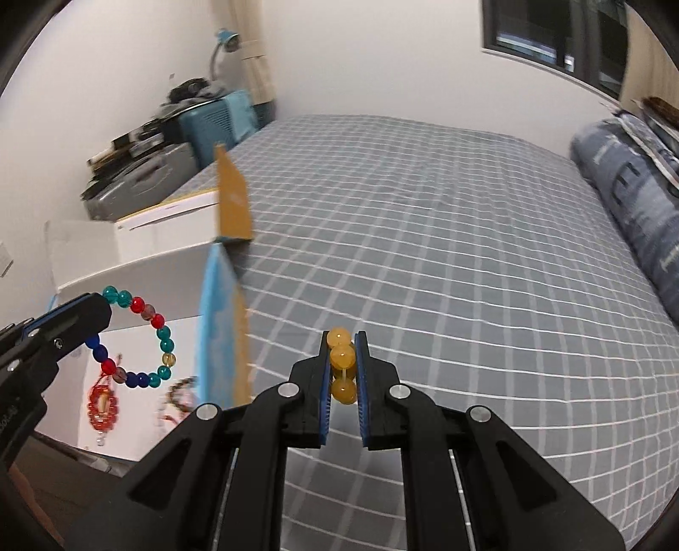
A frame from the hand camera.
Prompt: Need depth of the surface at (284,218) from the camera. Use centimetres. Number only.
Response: 53.5

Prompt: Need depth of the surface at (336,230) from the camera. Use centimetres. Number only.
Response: 49.1

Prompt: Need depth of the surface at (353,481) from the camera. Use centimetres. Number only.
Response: 19.4

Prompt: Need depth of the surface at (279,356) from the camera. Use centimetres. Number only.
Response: 29.6

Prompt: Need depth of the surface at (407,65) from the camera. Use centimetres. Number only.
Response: 78.8

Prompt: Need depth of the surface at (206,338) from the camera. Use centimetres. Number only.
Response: 18.8

